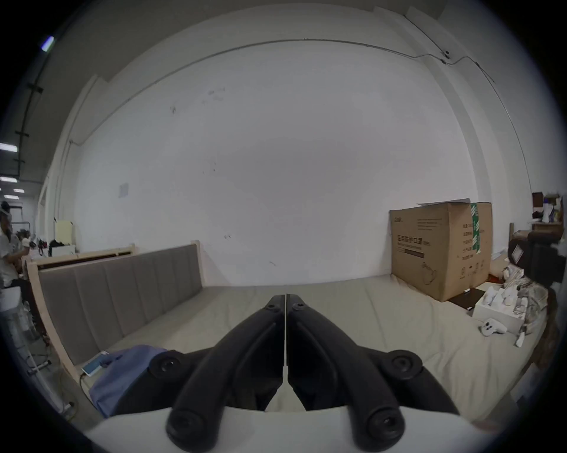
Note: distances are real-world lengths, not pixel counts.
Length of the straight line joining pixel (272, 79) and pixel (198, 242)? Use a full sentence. Taking depth into account, pixel (272, 79) and pixel (198, 242) are 162.9 cm apart.
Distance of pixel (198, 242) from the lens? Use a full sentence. The estimated depth of pixel (198, 242) from the camera is 123.1 cm.
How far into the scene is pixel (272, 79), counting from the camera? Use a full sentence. The distance between the lens and pixel (272, 79) is 118.5 cm.
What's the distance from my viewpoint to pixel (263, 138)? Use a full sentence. The estimated depth of pixel (263, 138) from the camera is 119.6 cm.
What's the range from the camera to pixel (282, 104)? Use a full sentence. From the viewpoint of this photo, pixel (282, 104) is 118.0 cm away.
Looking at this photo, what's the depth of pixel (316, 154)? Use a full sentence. Along the camera's viewing axis, pixel (316, 154) is 116.3 cm out.
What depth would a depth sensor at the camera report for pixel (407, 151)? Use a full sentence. Measured from the camera, pixel (407, 151) is 108.9 cm away.
